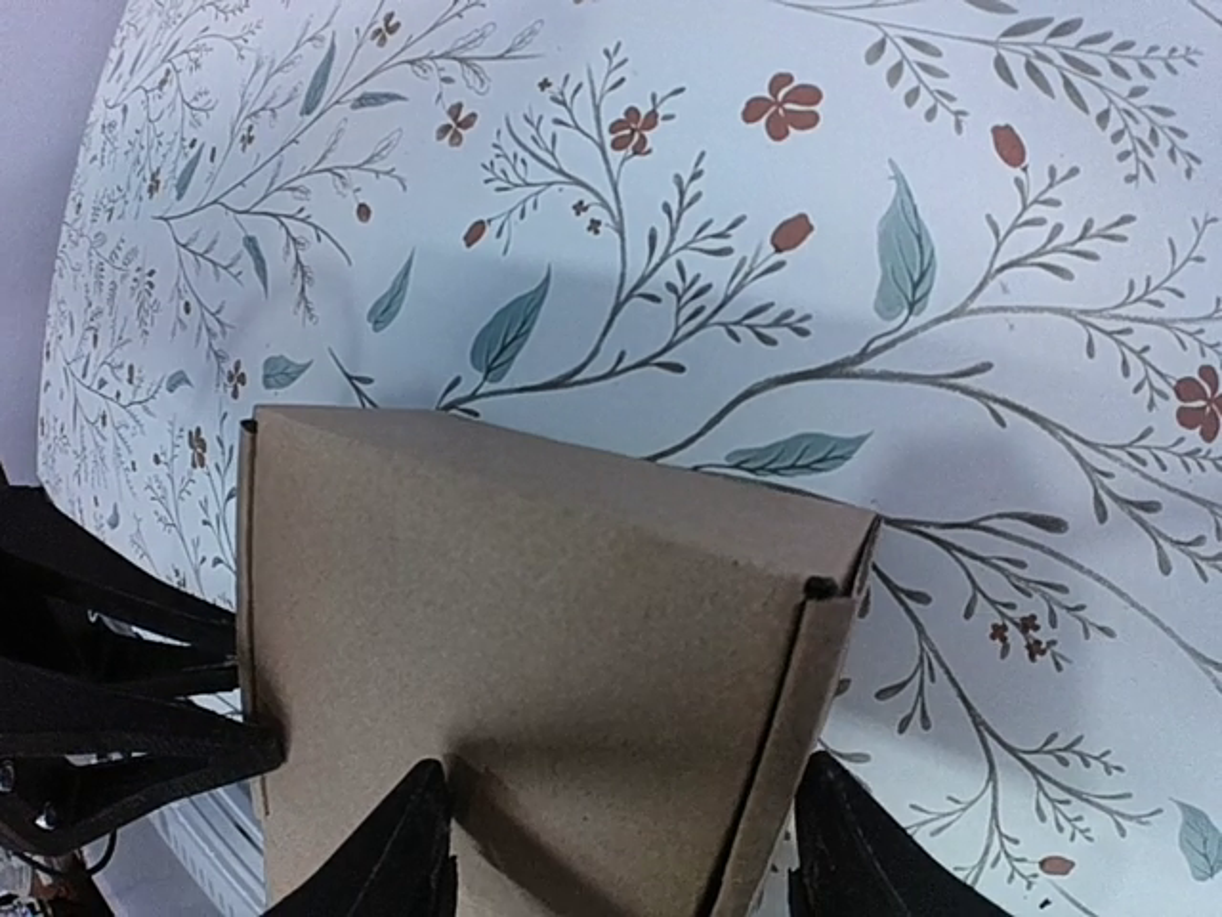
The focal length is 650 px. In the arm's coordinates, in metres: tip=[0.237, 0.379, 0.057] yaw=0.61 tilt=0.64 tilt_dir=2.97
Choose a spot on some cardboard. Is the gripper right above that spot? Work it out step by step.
Cardboard: at (608, 635)
Spot straight below the gripper: (621, 790)
Offset right in the image ≈ 0.006 m
Offset up in the image ≈ 0.031 m
Image right, in the arm's axes = (cos(yaw), sin(yaw)) = (cos(0.61), sin(0.61)) = (0.820, 0.573)
Image up, in the arm's axes = (-sin(yaw), cos(yaw)) = (-0.573, 0.820)
Move = offset right · image right + offset up · image up = 0.006 · (0.820, 0.573) + 0.031 · (-0.573, 0.820) = (-0.013, 0.029) m
Goal = tip + move = (0.237, 0.379) + (-0.013, 0.029) = (0.224, 0.408) m
Length of the move = √((-0.013)² + 0.029²) = 0.032 m
Lined up (within 0.02 m)? 0.032 ≥ 0.02, so no
